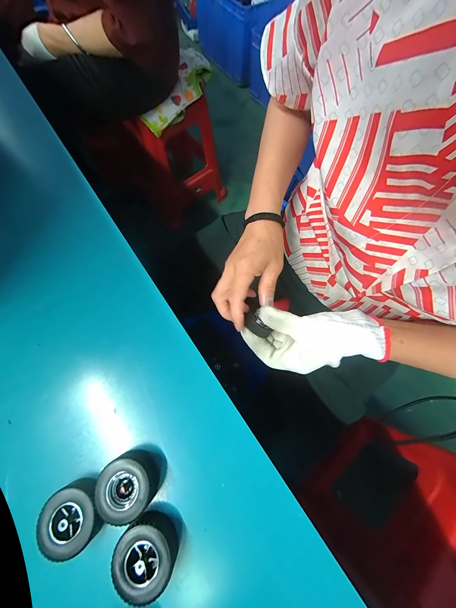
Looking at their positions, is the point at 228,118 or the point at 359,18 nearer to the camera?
the point at 359,18

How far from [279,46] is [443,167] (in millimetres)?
236

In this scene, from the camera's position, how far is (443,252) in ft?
0.558

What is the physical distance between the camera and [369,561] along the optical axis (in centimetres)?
37.7

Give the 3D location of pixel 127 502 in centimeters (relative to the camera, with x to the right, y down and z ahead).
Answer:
(-6.6, 13.1, 14.7)

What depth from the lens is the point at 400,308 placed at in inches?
10.63

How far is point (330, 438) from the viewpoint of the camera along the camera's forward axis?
554mm

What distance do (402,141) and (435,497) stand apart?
1.884ft

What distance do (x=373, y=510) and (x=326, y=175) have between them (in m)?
0.590

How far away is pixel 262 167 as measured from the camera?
296 mm

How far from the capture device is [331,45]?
17.2 centimetres

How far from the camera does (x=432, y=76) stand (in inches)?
5.44

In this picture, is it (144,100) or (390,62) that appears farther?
(144,100)

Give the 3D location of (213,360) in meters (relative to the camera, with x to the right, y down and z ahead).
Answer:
(-0.060, 0.227, 0.892)

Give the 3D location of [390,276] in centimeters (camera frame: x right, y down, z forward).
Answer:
(14.8, -2.5, 20.1)

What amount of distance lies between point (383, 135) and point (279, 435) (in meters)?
0.679

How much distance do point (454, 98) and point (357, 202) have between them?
0.259 ft

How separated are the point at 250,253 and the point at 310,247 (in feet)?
0.351

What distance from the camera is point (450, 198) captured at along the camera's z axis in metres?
0.153

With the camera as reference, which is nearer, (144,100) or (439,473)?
(439,473)

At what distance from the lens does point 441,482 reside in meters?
0.409

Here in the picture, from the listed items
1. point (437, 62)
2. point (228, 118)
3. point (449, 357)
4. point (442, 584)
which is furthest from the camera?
point (228, 118)

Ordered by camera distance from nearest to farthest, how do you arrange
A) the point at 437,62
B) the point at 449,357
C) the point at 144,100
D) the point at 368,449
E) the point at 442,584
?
the point at 437,62, the point at 449,357, the point at 442,584, the point at 368,449, the point at 144,100
